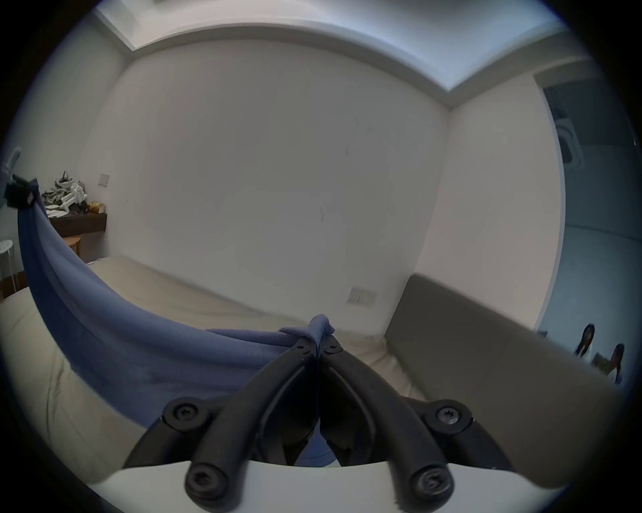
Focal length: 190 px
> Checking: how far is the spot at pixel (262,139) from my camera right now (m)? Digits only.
0.891
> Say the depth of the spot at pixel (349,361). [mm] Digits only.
78
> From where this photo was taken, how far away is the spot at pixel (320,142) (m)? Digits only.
0.932
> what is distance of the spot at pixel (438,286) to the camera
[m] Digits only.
0.837
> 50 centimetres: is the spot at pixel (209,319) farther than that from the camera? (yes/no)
yes
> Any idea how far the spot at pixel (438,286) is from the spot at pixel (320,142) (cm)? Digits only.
99.6
